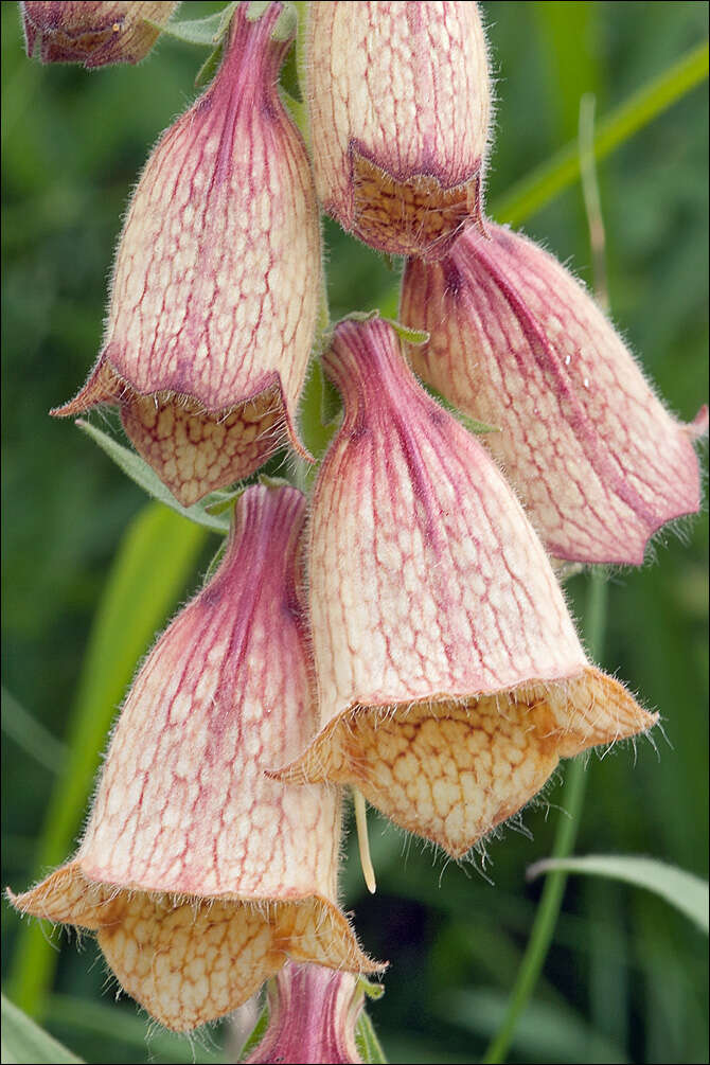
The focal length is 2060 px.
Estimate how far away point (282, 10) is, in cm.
17.3
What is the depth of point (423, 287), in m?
0.179
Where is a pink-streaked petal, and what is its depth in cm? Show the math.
Pixel: (438, 618)
Endpoints: (357, 324), (493, 827)
Apparent span = √((493 - 357)² + (827 - 324)²) = 521 px
True span ≈ 4.1 cm
Distance from the camera = focal length × true span / apparent span = 2060 × 4.1 / 521 = 16.2 cm
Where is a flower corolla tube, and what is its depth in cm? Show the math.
Pixel: (213, 801)
Endpoints: (179, 1027), (264, 485)
Apparent span = √((264 - 179)² + (1027 - 485)²) = 549 px
True span ≈ 4.3 cm
Distance from the camera = focal length × true span / apparent span = 2060 × 4.3 / 549 = 16.1 cm
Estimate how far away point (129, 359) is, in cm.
15.7
